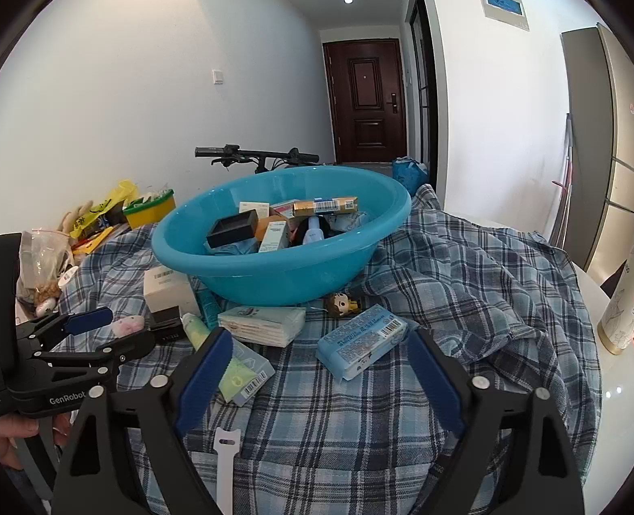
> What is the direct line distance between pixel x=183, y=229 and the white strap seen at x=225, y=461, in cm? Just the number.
30.9
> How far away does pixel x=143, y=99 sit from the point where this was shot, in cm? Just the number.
66.6
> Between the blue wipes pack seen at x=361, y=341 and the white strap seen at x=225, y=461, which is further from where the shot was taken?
blue wipes pack
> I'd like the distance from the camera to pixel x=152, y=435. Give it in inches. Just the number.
1.7
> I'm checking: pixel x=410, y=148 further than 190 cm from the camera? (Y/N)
Y
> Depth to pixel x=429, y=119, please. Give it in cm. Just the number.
201.7
